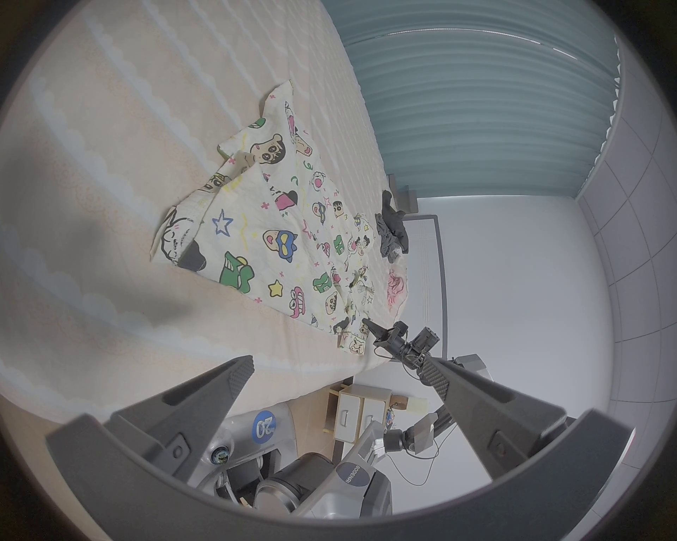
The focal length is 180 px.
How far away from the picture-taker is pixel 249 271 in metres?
0.177

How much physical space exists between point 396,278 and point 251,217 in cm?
110.4

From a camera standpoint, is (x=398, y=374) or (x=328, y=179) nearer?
(x=328, y=179)

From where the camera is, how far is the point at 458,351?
1306mm

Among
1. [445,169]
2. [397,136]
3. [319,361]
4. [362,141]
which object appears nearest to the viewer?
[319,361]

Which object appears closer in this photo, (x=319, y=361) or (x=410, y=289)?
(x=319, y=361)

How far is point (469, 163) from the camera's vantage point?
1.396m

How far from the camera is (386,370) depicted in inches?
56.21

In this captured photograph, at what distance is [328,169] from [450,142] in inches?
63.34

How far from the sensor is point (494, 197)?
165.6 cm

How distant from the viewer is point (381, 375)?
142.2cm

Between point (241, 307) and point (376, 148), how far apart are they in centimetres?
129.8

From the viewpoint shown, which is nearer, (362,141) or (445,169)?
(362,141)

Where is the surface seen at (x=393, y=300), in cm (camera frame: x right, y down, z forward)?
(36.2, 20.3, 116.8)

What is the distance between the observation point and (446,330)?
1.378m

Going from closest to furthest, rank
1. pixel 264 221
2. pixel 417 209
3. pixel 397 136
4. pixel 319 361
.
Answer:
pixel 264 221
pixel 319 361
pixel 397 136
pixel 417 209

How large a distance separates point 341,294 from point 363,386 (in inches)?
55.18

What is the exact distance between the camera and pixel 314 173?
0.317m

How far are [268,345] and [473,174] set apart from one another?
223.7 centimetres

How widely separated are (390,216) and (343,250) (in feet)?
2.309

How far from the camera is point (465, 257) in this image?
1.557m

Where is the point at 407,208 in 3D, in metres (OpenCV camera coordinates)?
(0.771, -0.692, 1.911)

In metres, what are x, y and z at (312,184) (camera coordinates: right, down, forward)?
(-0.046, -0.151, 0.304)
